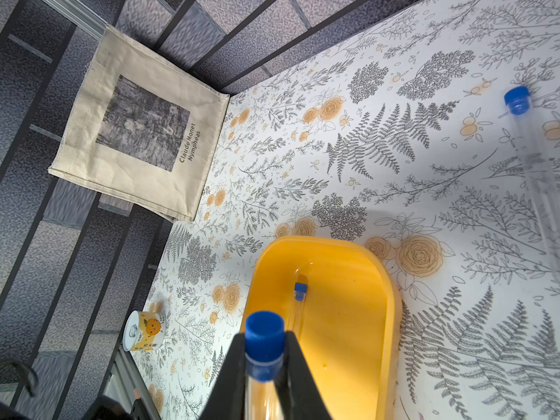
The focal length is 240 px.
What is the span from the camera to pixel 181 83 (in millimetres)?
599

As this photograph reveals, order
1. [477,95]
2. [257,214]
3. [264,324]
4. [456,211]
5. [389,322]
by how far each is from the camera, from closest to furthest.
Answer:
[264,324], [389,322], [456,211], [477,95], [257,214]

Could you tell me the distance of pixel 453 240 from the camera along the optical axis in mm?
235

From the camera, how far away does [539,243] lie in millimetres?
201

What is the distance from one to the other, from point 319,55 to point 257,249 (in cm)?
36.1

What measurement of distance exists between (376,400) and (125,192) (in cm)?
57.8

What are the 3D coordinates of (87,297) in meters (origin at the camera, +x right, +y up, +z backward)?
(-0.506, -0.214, -0.572)

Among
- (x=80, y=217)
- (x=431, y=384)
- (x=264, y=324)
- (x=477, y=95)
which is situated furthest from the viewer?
(x=80, y=217)

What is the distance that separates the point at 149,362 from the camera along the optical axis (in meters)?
0.505

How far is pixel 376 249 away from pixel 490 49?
0.759ft

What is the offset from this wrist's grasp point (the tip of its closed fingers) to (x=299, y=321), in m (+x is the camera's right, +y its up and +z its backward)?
(0.031, -0.081, -0.208)

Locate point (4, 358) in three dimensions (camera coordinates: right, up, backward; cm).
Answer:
(-60.9, -30.5, -46.6)

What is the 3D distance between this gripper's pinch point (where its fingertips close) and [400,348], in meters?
0.197

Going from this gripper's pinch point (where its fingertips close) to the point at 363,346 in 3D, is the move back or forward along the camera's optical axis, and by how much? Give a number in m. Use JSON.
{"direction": "forward", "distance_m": 0.155}

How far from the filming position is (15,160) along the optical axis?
0.467m

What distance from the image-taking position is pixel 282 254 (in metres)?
0.298

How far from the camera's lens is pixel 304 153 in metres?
0.399

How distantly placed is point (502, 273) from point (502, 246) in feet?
0.068

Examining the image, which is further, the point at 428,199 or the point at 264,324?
the point at 428,199

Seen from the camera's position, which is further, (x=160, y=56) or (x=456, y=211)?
(x=160, y=56)

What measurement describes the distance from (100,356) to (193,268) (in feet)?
1.307

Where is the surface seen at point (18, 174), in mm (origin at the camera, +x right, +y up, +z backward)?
(-578, 73, -471)

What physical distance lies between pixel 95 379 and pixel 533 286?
882 millimetres

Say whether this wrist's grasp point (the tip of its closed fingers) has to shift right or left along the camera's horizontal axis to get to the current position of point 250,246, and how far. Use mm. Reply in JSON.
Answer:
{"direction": "left", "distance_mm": 47}

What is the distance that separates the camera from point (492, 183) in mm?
232

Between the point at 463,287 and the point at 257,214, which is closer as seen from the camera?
the point at 463,287

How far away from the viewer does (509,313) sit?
0.649ft
